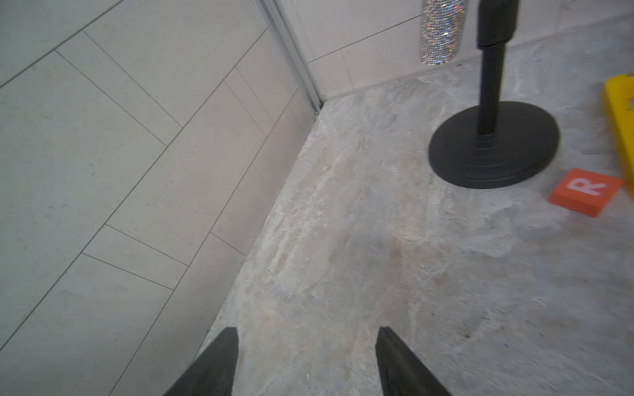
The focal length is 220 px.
For the gripper to line up with the microphone stand at (493, 144), what vertical move in the gripper's own frame is needed (cm)? Digits only. Use signs: + is up. +3.7
Forward gap along the gripper's pointing direction between gripper tips and the microphone stand at (493, 144) (cm)? Digits only. 18.7
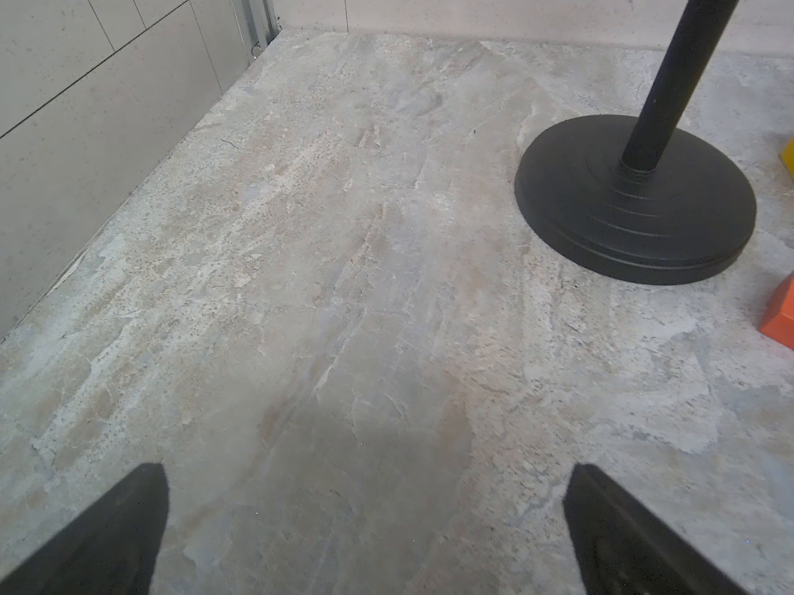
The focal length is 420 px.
For the gripper to line up with the microphone stand at (635, 197), what vertical move in the gripper's own frame is needed (cm)? Digits only. Count up as positive. +0.5
Forward gap along the gripper's pointing direction between gripper tips and the microphone stand at (635, 197) (cm)? Digits only. 14.6
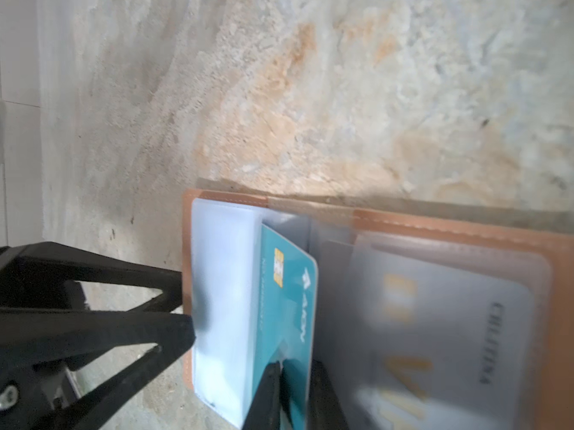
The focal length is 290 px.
For the gripper to line up with the pale card at (453, 338), what vertical move in the gripper's own frame is needed (cm)? Digits only. Use signs: + is up. +2.8
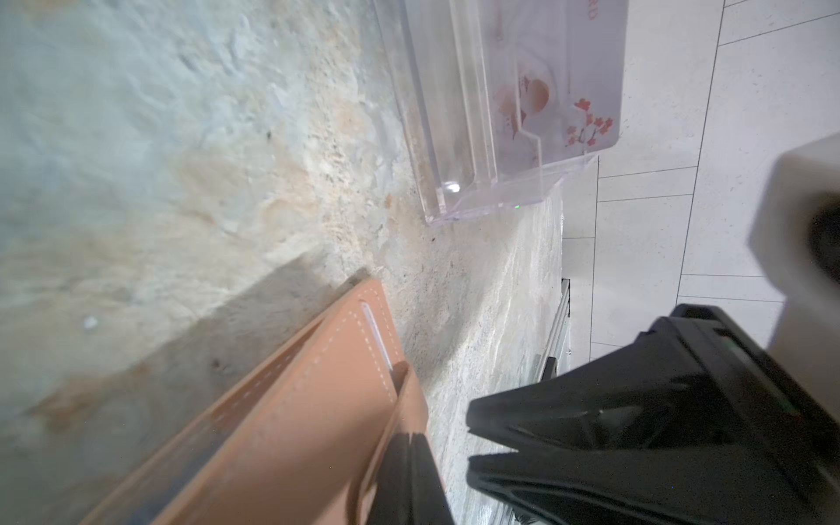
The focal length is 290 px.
For the gripper to line up with the pale picture card at (587, 91), what vertical move in the gripper's own frame is needed (cm)? Digits only. Use signs: + is up. +9.8
